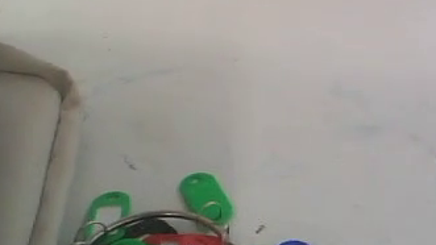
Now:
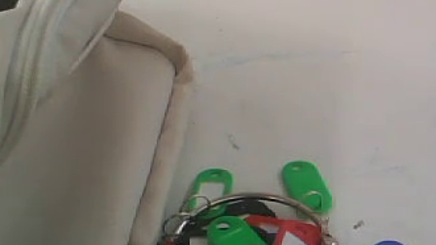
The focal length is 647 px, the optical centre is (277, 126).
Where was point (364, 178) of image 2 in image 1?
[262, 181]
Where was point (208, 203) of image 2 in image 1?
[105, 228]
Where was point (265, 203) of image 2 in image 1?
[165, 220]
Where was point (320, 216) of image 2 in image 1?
[221, 226]
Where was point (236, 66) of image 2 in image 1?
[126, 84]
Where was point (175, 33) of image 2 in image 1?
[61, 57]
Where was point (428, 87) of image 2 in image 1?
[318, 84]
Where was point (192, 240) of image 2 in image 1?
out of view
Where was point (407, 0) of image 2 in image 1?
[292, 1]
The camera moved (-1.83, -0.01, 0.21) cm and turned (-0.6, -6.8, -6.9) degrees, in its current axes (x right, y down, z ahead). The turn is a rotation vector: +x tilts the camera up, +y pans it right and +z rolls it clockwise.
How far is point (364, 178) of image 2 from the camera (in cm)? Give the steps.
In image 1: (262, 181)
Lens distortion: small
With the camera's turn undone = (262, 181) rotated by (0.6, 6.8, 6.9) degrees = (333, 177)
Disparity in x = 333 - 364 = -31 px
Pixels from centre = 333 - 277 = 56 px
Depth = (focal length · move right - pixels from centre · move ahead) / disparity = (647 · (-1.83) - 56 · 0.21) / (-31) = (-1184.01 - 11.76) / (-31) = -1195.77 / (-31) = 38.6 cm
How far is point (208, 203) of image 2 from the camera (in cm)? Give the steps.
In image 1: (105, 228)
Lens distortion: small
With the camera's turn undone = (105, 228) rotated by (0.6, 6.8, 6.9) degrees = (175, 202)
Disparity in x = 175 - 208 = -33 px
Pixels from centre = 175 - 277 = -102 px
Depth = (focal length · move right - pixels from centre · move ahead) / disparity = (647 · (-1.83) - (-102) · 0.21) / (-33) = (-1184.01 - (-21.42)) / (-33) = -1162.59 / (-33) = 35.2 cm
